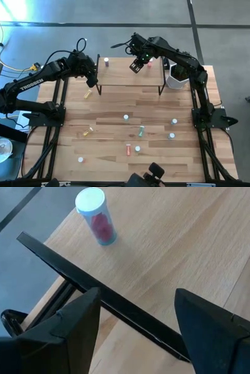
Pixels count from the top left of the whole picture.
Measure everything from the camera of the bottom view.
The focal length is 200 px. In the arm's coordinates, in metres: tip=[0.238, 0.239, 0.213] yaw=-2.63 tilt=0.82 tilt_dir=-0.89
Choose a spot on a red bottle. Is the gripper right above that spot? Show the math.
Red bottle: pixel (96, 218)
Going straight down, the gripper lands at: (148, 316)
Error right in the picture ≈ -0.039 m
Error up in the picture ≈ 0.082 m
Picture right, in the arm's axes = (cos(yaw), sin(yaw)) = (cos(-2.63), sin(-2.63)) = (-0.872, -0.490)
Picture up, in the arm's axes = (-sin(yaw), cos(yaw)) = (0.490, -0.872)
Move = error right × picture right + error up × picture up = -0.039 × (-0.872, -0.490) + 0.082 × (0.490, -0.872) = (0.074, -0.052) m
New position = tip + move = (0.238, 0.239) + (0.074, -0.052) = (0.312, 0.187) m
Length of the move = √(0.074² + (-0.052)²) = 0.090 m
Lined up (within 0.02 m)? 0.090 ≥ 0.02, so no
